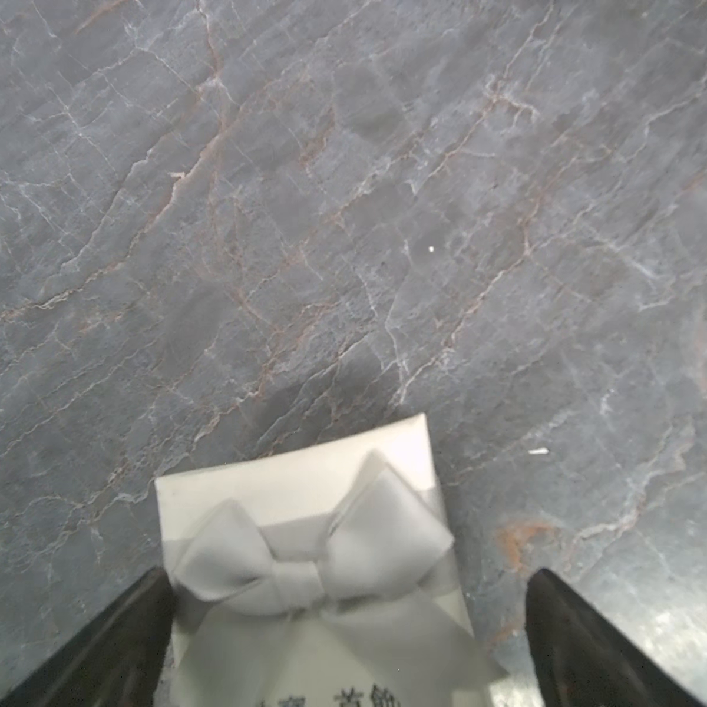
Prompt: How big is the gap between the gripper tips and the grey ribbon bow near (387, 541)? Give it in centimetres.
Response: 1.7 centimetres

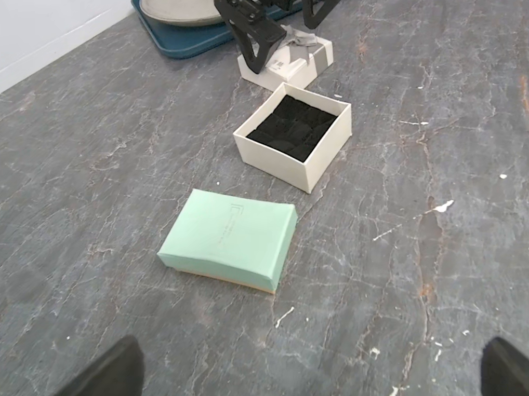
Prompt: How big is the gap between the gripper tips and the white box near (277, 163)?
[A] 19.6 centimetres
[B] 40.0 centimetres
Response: A

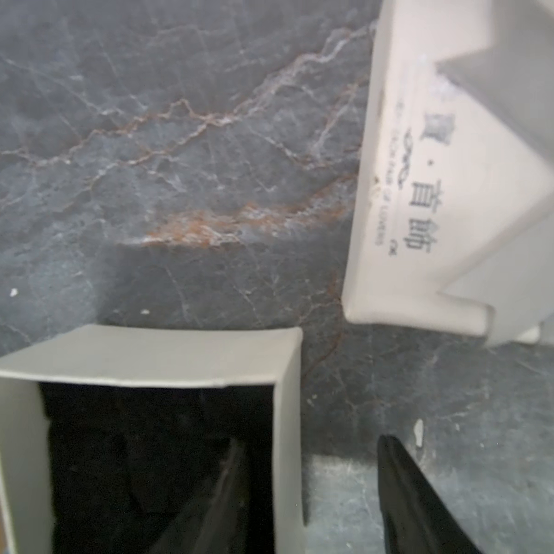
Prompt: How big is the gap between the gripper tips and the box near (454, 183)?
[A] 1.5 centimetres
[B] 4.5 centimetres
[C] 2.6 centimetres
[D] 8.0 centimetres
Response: D

